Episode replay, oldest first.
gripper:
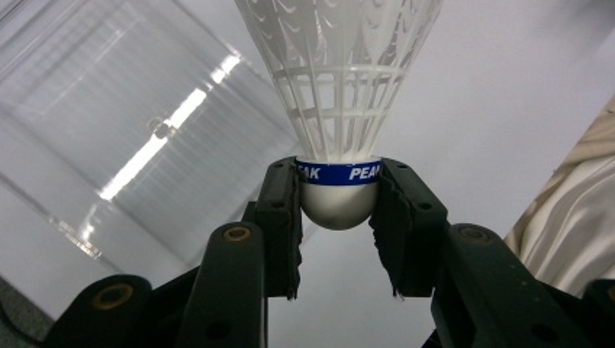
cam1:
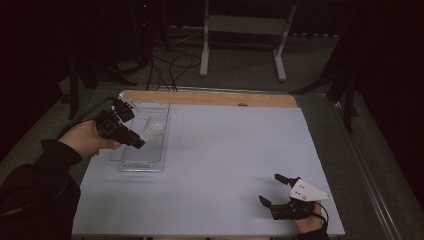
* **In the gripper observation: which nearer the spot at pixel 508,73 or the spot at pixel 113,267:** the spot at pixel 113,267
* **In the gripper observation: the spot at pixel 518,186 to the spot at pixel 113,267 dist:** 386 mm
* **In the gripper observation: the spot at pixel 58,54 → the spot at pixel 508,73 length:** 420 mm
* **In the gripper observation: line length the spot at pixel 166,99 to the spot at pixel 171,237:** 121 mm
